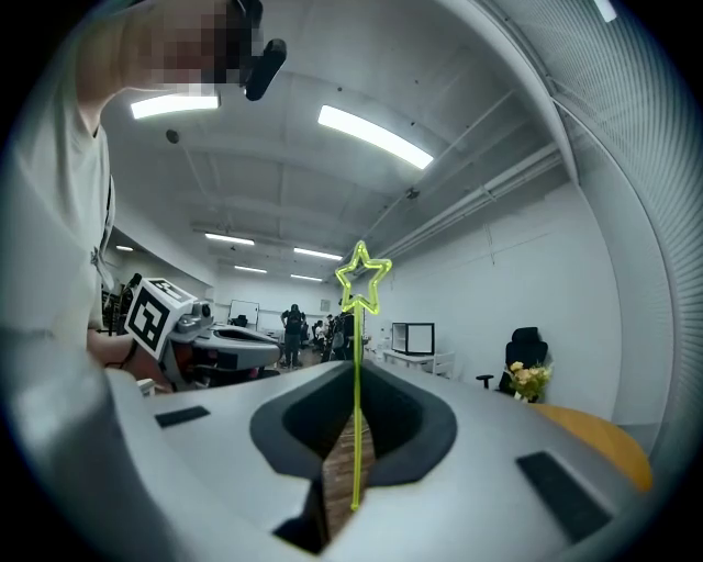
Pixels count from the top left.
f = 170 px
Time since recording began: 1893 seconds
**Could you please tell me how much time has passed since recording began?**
1893 seconds have passed since recording began.

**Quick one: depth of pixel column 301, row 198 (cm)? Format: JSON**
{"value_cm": 338}

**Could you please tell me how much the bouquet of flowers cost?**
The photo can't show that.

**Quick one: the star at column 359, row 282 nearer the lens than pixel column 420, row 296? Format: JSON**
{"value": false}

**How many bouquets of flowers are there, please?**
One.

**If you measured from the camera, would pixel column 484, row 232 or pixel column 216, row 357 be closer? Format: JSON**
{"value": "pixel column 216, row 357"}

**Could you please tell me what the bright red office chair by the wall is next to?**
The chair is black, not red; it's by the flowers.

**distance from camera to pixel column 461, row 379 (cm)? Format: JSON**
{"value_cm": 202}

